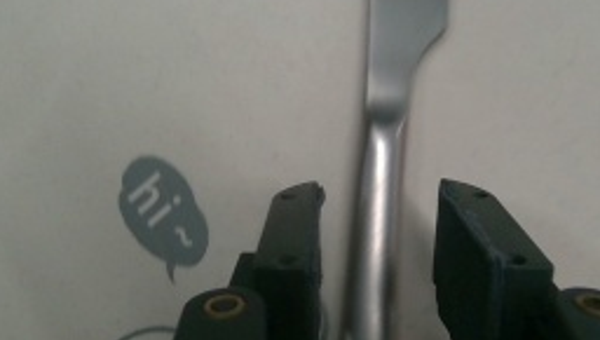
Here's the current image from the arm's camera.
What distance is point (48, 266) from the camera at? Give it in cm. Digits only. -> 13.1
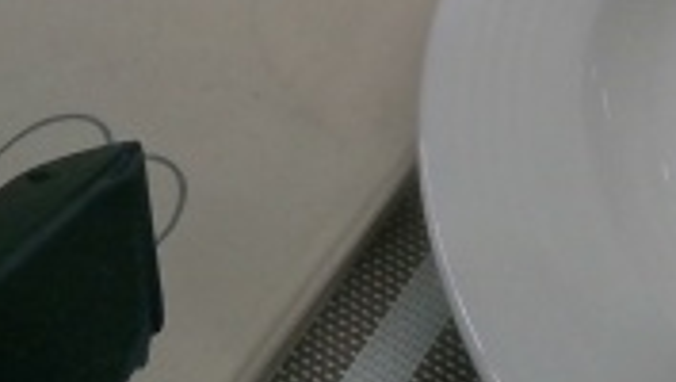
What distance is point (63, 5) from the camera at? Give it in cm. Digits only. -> 21.9
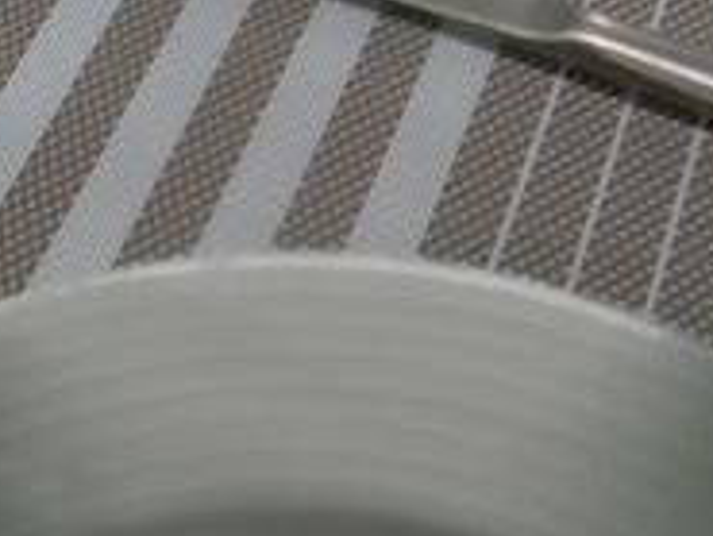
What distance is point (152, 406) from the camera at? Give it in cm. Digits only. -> 10.0
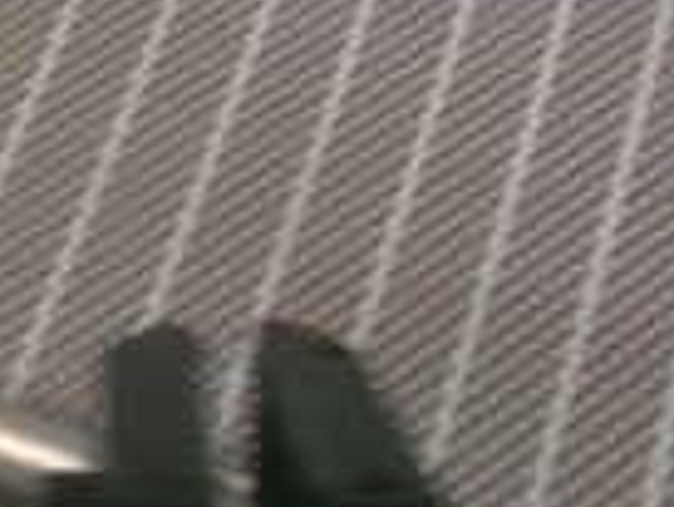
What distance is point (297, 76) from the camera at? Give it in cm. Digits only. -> 15.0
